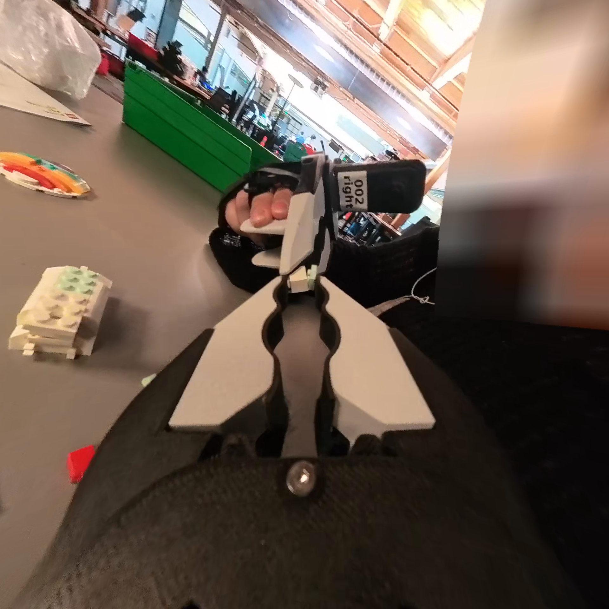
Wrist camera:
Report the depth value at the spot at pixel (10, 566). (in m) 0.084 m, roughly.
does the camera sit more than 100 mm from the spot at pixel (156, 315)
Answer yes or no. yes
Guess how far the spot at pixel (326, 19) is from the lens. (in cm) The depth is 417.2 cm.
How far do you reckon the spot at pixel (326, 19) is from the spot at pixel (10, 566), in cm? Best guess: 627.9 cm.
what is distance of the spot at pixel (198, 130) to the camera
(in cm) Estimated at 47.6 cm.
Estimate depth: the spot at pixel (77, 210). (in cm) I'd estimate 23.5 cm.
